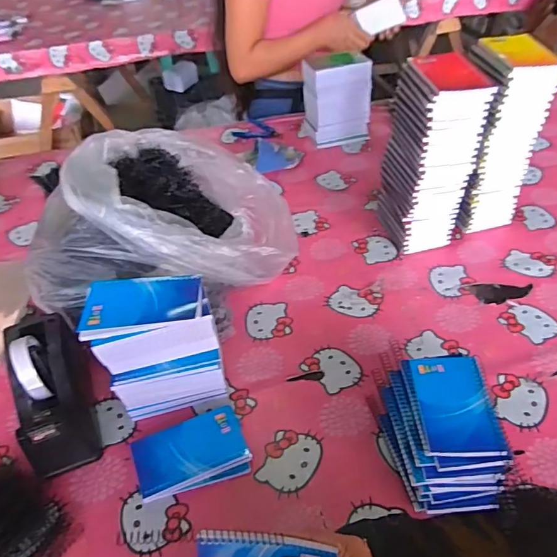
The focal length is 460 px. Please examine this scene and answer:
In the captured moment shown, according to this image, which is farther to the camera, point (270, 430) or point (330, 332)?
point (330, 332)

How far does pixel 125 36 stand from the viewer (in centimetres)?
205.1

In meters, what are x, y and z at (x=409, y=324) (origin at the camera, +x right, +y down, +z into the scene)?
(0.211, 0.077, 0.727)

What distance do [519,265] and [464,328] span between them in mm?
203

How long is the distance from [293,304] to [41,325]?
1.219 ft

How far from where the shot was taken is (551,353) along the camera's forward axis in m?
0.656

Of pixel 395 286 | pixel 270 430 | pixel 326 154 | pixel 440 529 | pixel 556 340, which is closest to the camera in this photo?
pixel 440 529

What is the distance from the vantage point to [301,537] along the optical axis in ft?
1.347

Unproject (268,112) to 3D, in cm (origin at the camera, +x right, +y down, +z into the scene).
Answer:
(-2.1, -46.2, 143.2)

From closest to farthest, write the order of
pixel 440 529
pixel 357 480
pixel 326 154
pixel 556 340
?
pixel 440 529 < pixel 357 480 < pixel 556 340 < pixel 326 154

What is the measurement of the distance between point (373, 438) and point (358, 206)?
1.795 feet

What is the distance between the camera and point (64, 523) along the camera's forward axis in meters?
0.530

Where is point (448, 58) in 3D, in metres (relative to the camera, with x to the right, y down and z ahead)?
(0.255, -0.317, 0.729)

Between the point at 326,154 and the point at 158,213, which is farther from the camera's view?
the point at 326,154

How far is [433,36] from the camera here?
2.436 metres

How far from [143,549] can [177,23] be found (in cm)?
242.1

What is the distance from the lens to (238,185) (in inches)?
32.83

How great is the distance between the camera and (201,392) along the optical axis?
62.5 cm

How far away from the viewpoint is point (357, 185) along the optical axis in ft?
3.481

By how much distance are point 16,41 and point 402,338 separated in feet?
7.283

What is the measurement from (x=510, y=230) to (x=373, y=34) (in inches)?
26.90

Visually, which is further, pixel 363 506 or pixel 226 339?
pixel 226 339

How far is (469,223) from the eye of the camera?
0.878 metres
